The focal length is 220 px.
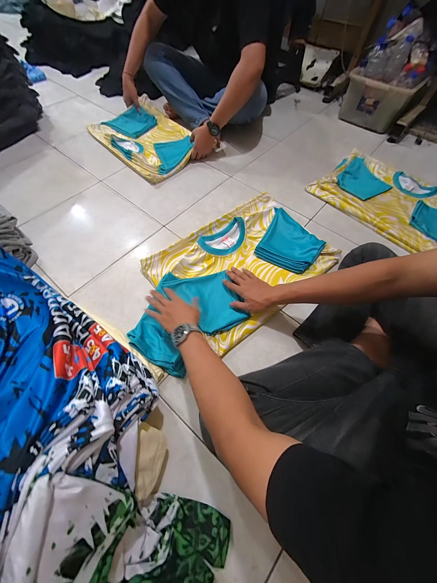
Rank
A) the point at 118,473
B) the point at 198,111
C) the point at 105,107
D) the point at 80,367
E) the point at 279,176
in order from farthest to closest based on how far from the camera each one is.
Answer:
the point at 105,107
the point at 198,111
the point at 279,176
the point at 80,367
the point at 118,473

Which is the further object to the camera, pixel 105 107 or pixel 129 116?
pixel 105 107

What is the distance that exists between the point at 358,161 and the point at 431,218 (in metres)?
0.37

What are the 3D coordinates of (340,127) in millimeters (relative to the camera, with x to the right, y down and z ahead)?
(642, -861, 1142)

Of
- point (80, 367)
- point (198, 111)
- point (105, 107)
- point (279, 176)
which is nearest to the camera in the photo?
point (80, 367)

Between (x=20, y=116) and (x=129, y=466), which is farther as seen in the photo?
(x=20, y=116)

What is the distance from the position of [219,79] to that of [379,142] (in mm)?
853

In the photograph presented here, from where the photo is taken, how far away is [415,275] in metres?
0.35

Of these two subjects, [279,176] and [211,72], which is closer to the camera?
[279,176]

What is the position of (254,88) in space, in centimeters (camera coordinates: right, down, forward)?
(15.4, -85.6, 91.3)

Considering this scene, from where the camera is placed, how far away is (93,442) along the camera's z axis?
294 millimetres

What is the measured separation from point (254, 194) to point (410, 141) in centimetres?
78.8

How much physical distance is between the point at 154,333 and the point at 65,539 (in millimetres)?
378

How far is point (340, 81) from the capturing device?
1147 millimetres

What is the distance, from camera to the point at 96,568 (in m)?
0.30

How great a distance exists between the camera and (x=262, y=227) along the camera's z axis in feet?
2.59

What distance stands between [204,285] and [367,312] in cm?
44.7

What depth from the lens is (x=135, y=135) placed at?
1073mm

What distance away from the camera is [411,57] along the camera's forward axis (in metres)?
0.89

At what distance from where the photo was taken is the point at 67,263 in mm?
708

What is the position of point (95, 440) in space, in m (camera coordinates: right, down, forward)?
(-0.167, 0.202, 0.294)

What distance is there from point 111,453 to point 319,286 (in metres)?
0.49

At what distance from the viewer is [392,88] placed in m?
0.92
